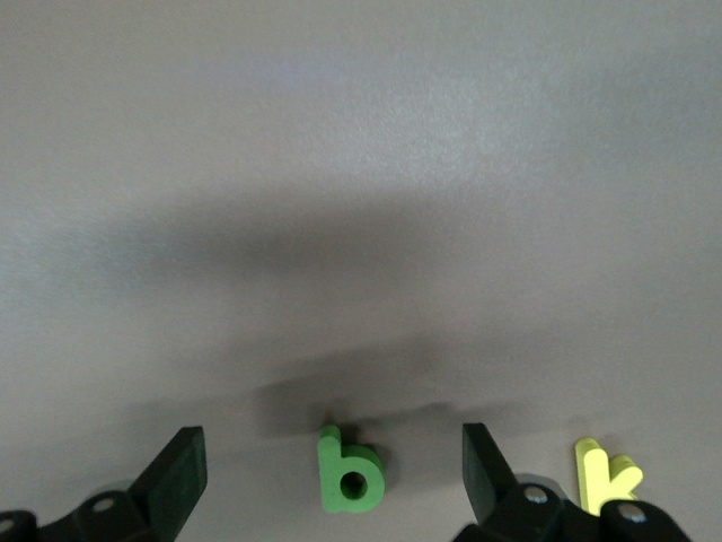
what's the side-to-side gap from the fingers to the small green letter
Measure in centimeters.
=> 0.7 right
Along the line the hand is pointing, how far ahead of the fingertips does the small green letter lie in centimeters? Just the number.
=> 0.6
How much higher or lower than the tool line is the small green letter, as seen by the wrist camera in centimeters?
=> 1.9 down
